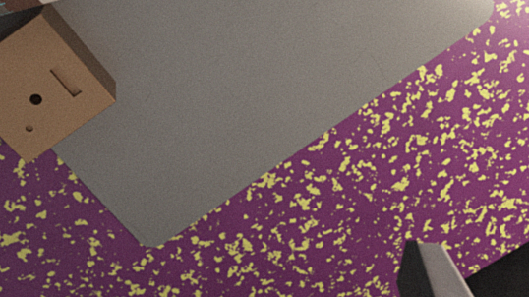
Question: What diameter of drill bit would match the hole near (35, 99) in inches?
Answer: 0.3

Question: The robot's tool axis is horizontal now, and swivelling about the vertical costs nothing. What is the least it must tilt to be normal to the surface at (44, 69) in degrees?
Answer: 89

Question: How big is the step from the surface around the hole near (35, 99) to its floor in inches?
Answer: 0.6

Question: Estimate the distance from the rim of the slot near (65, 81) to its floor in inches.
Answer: 0.2

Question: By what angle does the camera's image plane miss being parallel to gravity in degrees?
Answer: 61

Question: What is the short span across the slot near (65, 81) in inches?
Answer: 0.3

